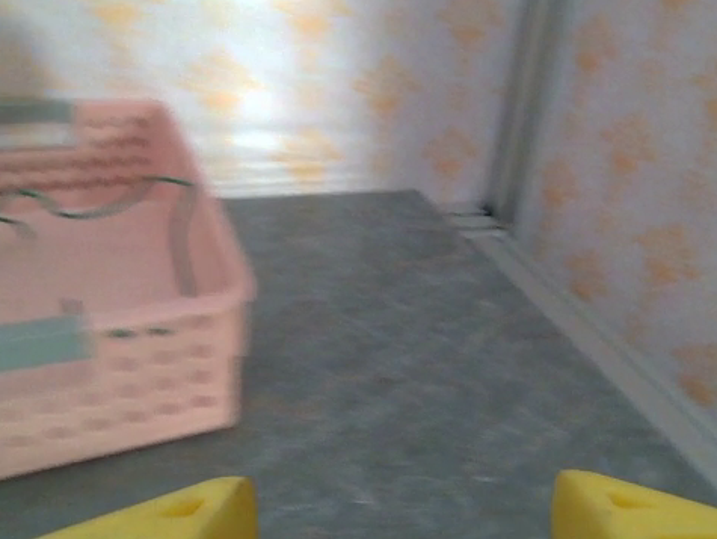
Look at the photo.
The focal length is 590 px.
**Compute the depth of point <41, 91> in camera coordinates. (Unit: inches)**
Approximately 17.5 inches.

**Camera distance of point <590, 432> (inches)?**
Approximately 12.1 inches.

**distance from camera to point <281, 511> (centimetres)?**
Approximately 25.4 centimetres.

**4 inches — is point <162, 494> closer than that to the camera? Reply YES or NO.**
NO.

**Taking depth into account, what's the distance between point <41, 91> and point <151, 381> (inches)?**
Approximately 11.7 inches.

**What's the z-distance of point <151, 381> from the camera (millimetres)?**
Approximately 255 millimetres.

